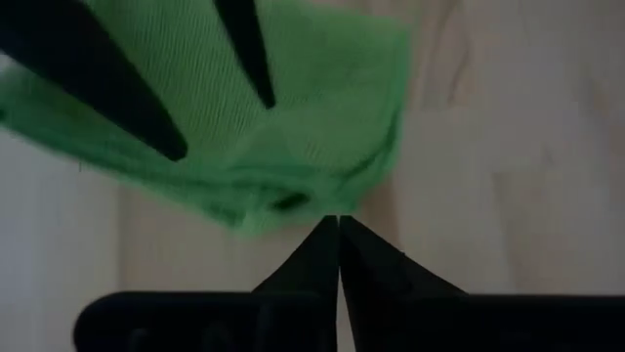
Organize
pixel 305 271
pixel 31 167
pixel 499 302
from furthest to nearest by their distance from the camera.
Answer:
pixel 31 167 → pixel 305 271 → pixel 499 302

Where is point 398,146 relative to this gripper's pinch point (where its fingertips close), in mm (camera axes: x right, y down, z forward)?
(29, -35, 39)

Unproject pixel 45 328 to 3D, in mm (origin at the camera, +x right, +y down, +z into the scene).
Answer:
(-132, 73, 153)

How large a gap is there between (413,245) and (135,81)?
0.12 metres

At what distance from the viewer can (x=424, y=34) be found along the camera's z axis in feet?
0.51

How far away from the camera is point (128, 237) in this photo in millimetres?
155

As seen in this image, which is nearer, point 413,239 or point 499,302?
point 499,302

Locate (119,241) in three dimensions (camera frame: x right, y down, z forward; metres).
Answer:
(-0.097, 0.031, 0.155)

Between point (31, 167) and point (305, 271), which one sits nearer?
point (305, 271)

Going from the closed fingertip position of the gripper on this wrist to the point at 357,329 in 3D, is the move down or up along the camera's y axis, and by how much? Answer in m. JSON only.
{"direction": "down", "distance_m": 0.021}

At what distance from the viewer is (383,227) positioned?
0.477 ft

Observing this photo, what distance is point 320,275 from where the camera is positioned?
65mm

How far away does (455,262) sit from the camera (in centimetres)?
14.1

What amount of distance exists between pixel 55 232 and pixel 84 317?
164mm

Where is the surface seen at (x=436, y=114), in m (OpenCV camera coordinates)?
(0.057, -0.030, 0.149)

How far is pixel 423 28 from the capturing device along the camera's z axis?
15.5 cm

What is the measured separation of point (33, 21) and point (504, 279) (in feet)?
0.59

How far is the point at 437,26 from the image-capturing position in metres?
0.15

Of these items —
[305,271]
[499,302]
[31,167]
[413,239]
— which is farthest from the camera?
[31,167]

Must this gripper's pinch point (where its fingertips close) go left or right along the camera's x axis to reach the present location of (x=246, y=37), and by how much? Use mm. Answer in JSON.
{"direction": "left", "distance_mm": 30}

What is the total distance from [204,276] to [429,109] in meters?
0.13

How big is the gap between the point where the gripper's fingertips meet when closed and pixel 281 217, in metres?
0.05

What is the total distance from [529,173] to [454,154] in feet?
0.11

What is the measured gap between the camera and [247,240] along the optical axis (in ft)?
0.49

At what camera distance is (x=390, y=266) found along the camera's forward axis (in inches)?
2.73
